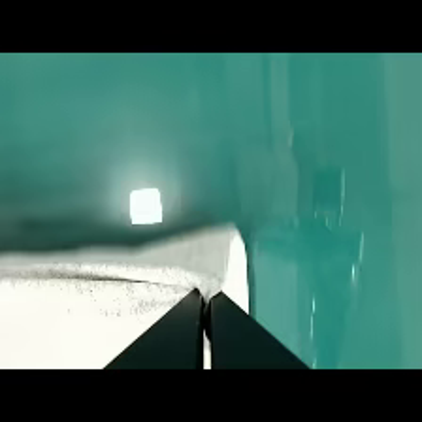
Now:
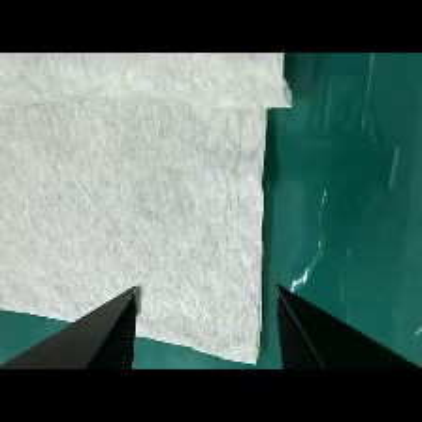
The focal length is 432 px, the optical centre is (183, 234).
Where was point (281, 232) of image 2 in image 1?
out of view
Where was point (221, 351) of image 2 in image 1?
out of view
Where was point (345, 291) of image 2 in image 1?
out of view
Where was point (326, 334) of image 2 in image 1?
on the gripper
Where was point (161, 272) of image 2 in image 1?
out of view
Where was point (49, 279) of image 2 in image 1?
out of view
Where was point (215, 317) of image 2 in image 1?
out of view
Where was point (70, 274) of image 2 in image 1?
out of view
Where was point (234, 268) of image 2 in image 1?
out of view
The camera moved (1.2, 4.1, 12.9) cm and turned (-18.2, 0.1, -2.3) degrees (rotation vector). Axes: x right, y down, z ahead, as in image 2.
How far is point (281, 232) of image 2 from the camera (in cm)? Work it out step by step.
Same point in image 1: out of view, so can't triangulate
Depth by eye ~ 26.3 cm
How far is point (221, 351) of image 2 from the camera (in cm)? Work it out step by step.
Same point in image 1: out of view, so can't triangulate
Depth by eye ~ 30.3 cm
